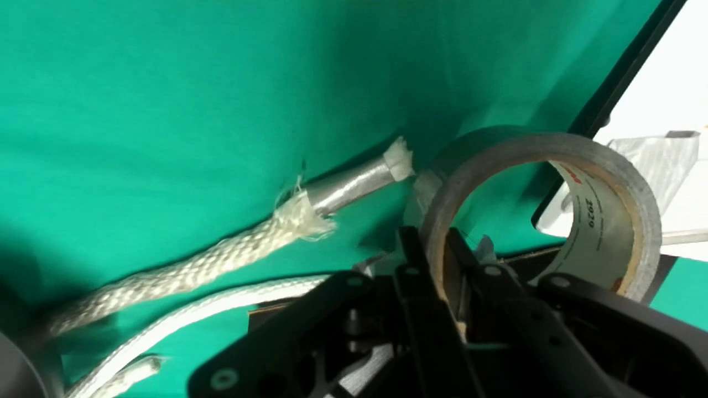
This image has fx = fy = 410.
Please estimate how far point column 308, row 50 lies from point column 485, row 280. (in centimetres) Roughly is fine. Answer: ~12 centimeters
What depth does the camera see the grey masking tape @ column 600, row 232 at? (in centimetres) Roughly is fine. Answer: ~18 centimeters
Is point column 53, row 335 or is point column 600, row 194 the farther one from the camera? Answer: Point column 53, row 335
depth of point column 331, row 187
(in centimetres) Roughly is fine. Answer: ~22 centimeters
